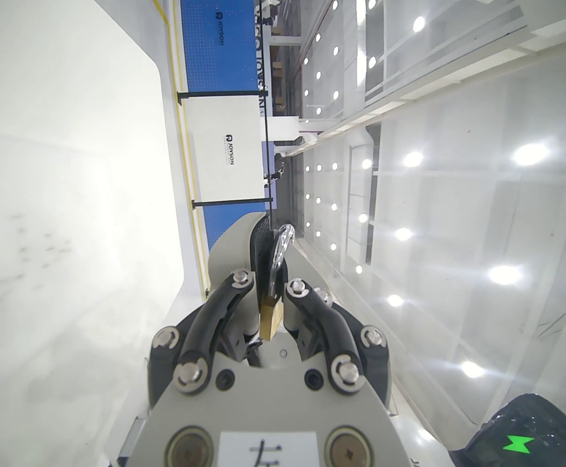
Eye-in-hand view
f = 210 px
Camera distance of the point at x=166, y=79? Answer in a sentence.
The distance between the lens and the point at x=166, y=79 is 237cm.
Work out which of the point at x=121, y=148 and the point at x=301, y=50 is closer to the camera. Answer in a sentence.
Comparing the point at x=121, y=148 and the point at x=301, y=50, the smaller distance from the camera belongs to the point at x=121, y=148.
which is deeper the point at x=350, y=240 or the point at x=397, y=222
Answer in a sentence.
Of the point at x=350, y=240 and the point at x=397, y=222, the one sitting further away is the point at x=350, y=240.
Checking: how far is the point at x=445, y=356 from my camera right now? Tell me briefly.
From the lens, the point at x=445, y=356 is about 390cm away.
